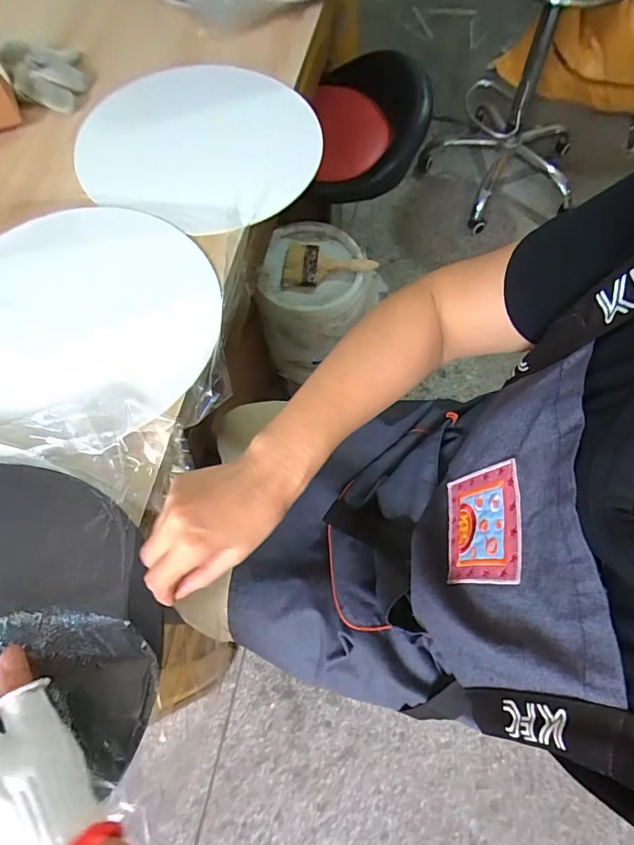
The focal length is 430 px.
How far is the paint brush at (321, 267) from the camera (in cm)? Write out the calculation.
Edges: (286, 252), (378, 268)
Real span parallel to the image plane ≈ 20.6 cm
Span in the image = √((378 - 286)² + (268 - 252)²) = 93 px
Distance = focal length × real span / span in the image = 430 × 20.6 / 93 = 95.2 cm
